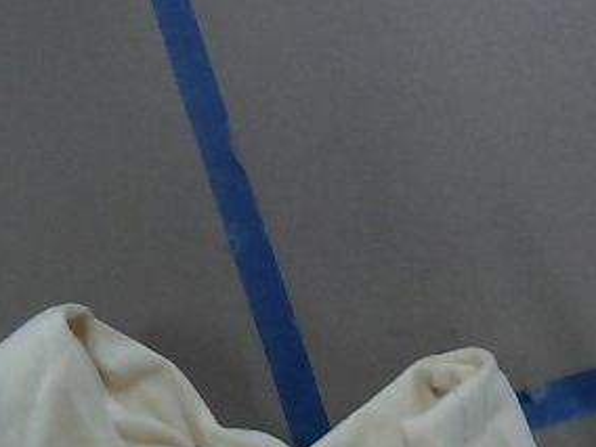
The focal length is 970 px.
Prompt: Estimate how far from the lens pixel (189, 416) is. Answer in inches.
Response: Seen from the camera, pixel (189, 416) lies at a depth of 9.5in.

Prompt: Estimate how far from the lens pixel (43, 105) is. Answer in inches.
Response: Seen from the camera, pixel (43, 105) lies at a depth of 10.2in.

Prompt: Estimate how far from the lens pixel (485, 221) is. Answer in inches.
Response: Seen from the camera, pixel (485, 221) lies at a depth of 9.5in.

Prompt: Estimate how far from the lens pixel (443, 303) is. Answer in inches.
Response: Seen from the camera, pixel (443, 303) lies at a depth of 9.5in.

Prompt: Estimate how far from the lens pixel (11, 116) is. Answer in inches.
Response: Seen from the camera, pixel (11, 116) lies at a depth of 10.3in.

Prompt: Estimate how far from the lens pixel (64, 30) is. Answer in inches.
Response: Seen from the camera, pixel (64, 30) lies at a depth of 10.3in.

